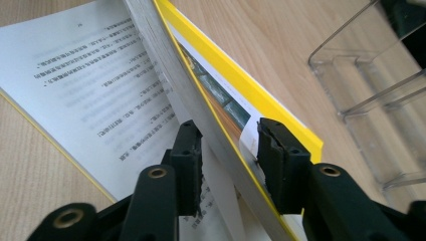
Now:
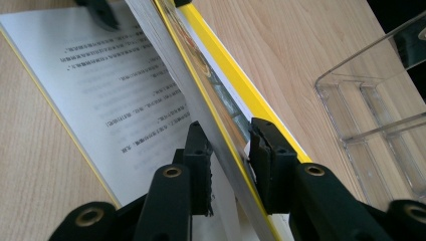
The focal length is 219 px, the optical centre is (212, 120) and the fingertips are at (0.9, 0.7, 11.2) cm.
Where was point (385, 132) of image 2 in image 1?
[385, 104]
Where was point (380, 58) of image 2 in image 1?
[370, 28]
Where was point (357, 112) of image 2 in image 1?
[354, 87]
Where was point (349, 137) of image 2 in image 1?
[347, 109]
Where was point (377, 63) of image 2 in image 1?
[368, 34]
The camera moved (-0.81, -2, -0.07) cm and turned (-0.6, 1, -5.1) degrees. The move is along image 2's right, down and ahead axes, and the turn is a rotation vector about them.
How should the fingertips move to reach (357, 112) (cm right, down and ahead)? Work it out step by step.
In image 1: (354, 87)
Lens distortion: small, but the parallax is too slight for a reliable depth
Depth by eye ≈ 28.7 cm
Right of the camera = (x - centre x) * depth / focal length = (357 - 212) * 28.7 / 219 = 19.0 cm
Down from the camera = (y - centre y) * depth / focal length = (112 - 120) * 28.7 / 219 = -1.0 cm
From the fingertips = (right, down, depth) - fingertips = (19.0, -1.0, 28.7) - (0.9, 0.7, 11.2) = (18.1, -1.7, 17.5) cm
Would closing now pinch that exact spot? no
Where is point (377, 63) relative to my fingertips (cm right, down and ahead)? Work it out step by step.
In image 1: (368, 34)
Lens distortion: small
With the camera's turn undone = (368, 34) rotated by (0.6, -1, 5.1) degrees = (370, 46)
Disparity in y = 46 - 63 = -17 px
Pixels from centre = 46 - 120 = -74 px
Depth = (focal length * move down - pixels from centre * move ahead) / disparity = (219 * (-2) - (-74) * (-0.07)) / (-17) = (-438 - 5.18) / (-17) = -443.18 / (-17) = 26.1 cm
Right of the camera = (x - centre x) * depth / focal length = (377 - 212) * 26.1 / 219 = 19.7 cm
Down from the camera = (y - centre y) * depth / focal length = (63 - 120) * 26.1 / 219 = -6.8 cm
From the fingertips = (right, down, depth) - fingertips = (19.7, -6.8, 26.1) - (0.9, 0.7, 11.2) = (18.8, -7.5, 14.9) cm
Would closing now pinch that exact spot? no
